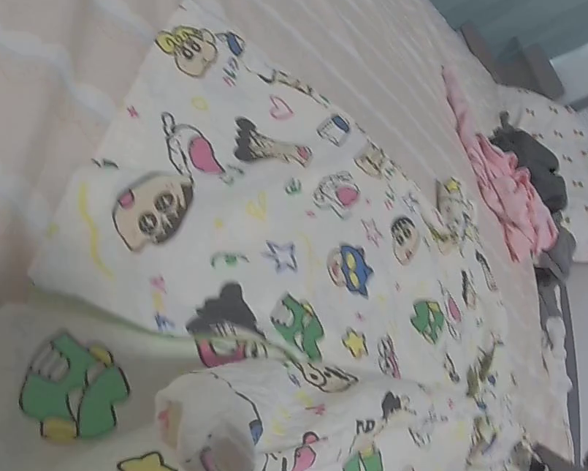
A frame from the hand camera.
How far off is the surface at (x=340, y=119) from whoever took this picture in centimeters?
33.1 centimeters.
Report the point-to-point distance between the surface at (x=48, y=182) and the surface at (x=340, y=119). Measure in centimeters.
24.7 centimeters.
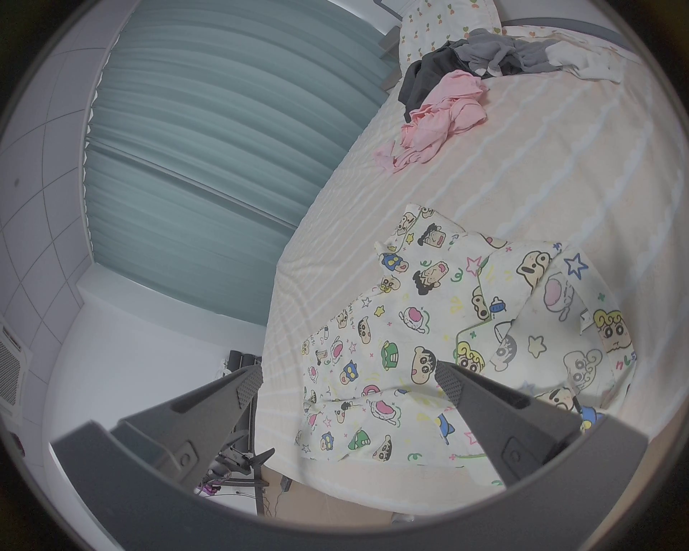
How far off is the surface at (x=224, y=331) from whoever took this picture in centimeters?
213.6 centimeters.
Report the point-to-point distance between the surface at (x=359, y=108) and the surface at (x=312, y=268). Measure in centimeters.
122.1 centimeters.
